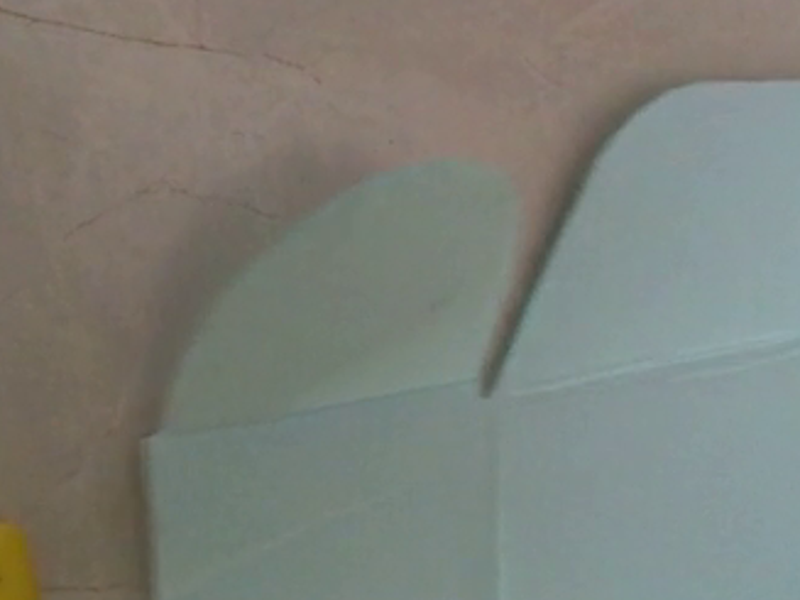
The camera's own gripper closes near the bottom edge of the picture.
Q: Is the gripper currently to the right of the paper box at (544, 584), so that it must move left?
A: No
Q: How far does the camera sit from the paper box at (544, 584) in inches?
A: The depth is 4.9 inches.
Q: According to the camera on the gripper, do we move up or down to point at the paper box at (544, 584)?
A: Shift down.
